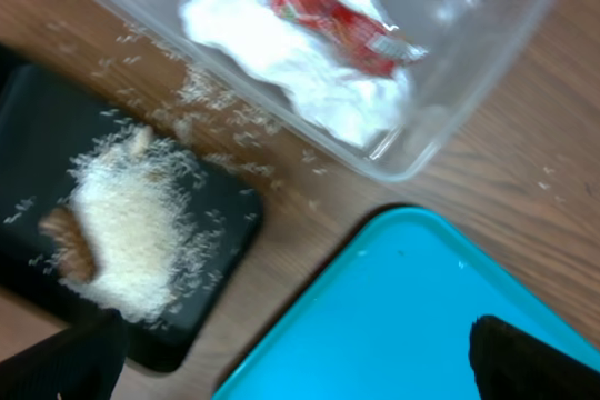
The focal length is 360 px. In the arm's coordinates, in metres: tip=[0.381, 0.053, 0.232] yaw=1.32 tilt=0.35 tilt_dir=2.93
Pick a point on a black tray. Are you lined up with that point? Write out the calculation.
Black tray: at (23, 120)
Going straight down, the gripper lands at: (303, 212)
Offset right in the picture ≈ -0.252 m
Offset up in the picture ≈ 0.080 m
Picture right, in the arm's axes = (cos(yaw), sin(yaw)) = (cos(1.32), sin(1.32)) = (0.248, 0.969)
Picture up, in the arm's axes = (-sin(yaw), cos(yaw)) = (-0.969, 0.248)
Move = offset right * picture right + offset up * picture up = -0.252 * (0.248, 0.969) + 0.080 * (-0.969, 0.248) = (-0.140, -0.224) m
Goal = tip + move = (0.381, 0.053) + (-0.140, -0.224) = (0.241, -0.171) m
Distance to move = sqrt((-0.140)^2 + (-0.224)^2) = 0.264 m
Lined up (within 0.02 m)? 0.264 >= 0.02, so no
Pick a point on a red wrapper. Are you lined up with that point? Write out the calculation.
Red wrapper: at (373, 49)
Going straight down, the gripper lands at: (303, 212)
Offset right in the picture ≈ 0.050 m
Offset up in the picture ≈ 0.128 m
Picture right, in the arm's axes = (cos(yaw), sin(yaw)) = (cos(1.32), sin(1.32)) = (0.248, 0.969)
Picture up, in the arm's axes = (-sin(yaw), cos(yaw)) = (-0.969, 0.248)
Move = offset right * picture right + offset up * picture up = 0.050 * (0.248, 0.969) + 0.128 * (-0.969, 0.248) = (-0.112, 0.080) m
Goal = tip + move = (0.381, 0.053) + (-0.112, 0.080) = (0.269, 0.133) m
Distance to move = sqrt((-0.112)^2 + 0.080^2) = 0.138 m
Lined up (within 0.02 m)? 0.138 >= 0.02, so no
